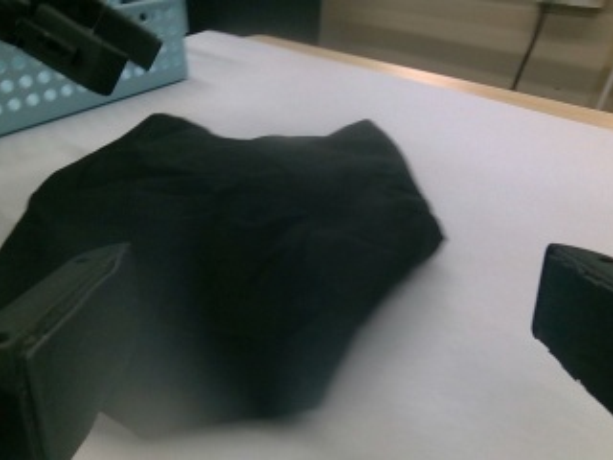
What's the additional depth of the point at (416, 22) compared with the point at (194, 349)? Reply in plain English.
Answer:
Roughly 130 cm.
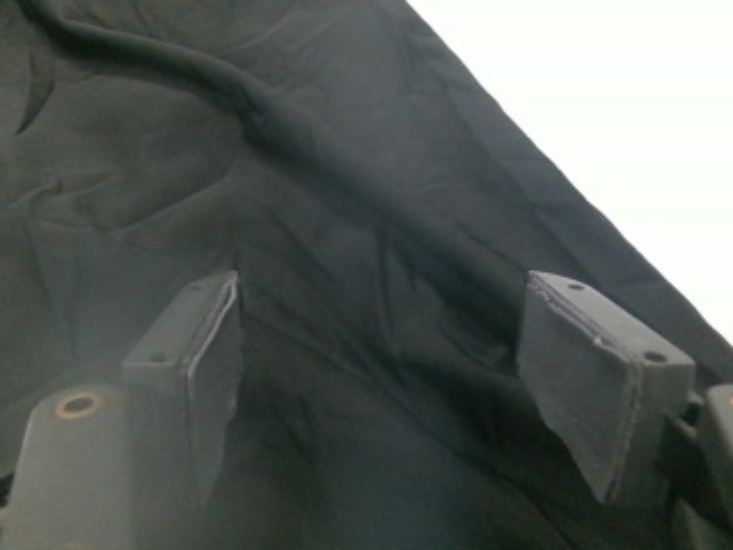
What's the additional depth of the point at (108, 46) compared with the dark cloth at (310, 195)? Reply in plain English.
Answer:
Roughly 4 cm.
